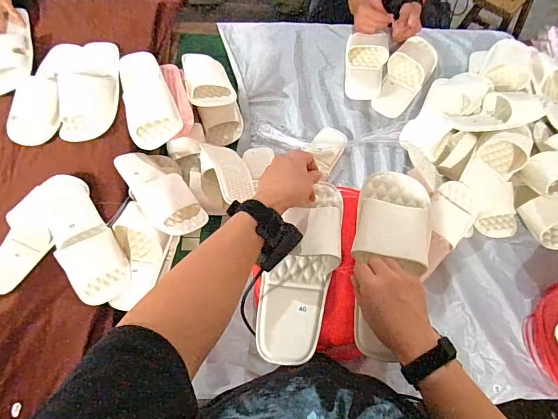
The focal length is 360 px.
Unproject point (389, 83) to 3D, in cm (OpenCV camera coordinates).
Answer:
(30.3, -34.0, 97.9)

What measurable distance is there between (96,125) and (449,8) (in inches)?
52.70

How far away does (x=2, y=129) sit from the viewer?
0.85 metres

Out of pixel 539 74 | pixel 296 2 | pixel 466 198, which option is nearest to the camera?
pixel 466 198

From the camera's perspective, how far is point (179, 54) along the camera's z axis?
1.03 m

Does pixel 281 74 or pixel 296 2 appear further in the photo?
pixel 296 2

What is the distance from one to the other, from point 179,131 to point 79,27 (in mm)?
406

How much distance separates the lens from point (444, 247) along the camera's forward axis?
72.7cm

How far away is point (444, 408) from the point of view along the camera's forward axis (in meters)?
0.37

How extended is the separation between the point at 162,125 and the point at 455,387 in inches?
28.91

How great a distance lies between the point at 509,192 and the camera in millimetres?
780

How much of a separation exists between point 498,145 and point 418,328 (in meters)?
0.61

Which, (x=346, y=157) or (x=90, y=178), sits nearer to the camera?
(x=90, y=178)

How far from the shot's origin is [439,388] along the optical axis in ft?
1.22

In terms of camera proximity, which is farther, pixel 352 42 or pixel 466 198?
pixel 352 42

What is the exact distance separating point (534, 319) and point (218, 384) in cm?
65.6

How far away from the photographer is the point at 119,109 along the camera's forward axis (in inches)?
33.34

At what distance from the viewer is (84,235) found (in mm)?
711

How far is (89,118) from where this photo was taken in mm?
839

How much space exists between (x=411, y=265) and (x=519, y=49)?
2.542 ft

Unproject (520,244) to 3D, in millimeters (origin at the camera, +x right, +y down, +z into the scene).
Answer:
(562, 81, 797)

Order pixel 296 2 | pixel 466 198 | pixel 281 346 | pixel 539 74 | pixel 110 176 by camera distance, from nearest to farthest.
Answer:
pixel 281 346 → pixel 466 198 → pixel 110 176 → pixel 539 74 → pixel 296 2

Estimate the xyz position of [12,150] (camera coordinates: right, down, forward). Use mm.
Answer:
(-567, -124, 831)
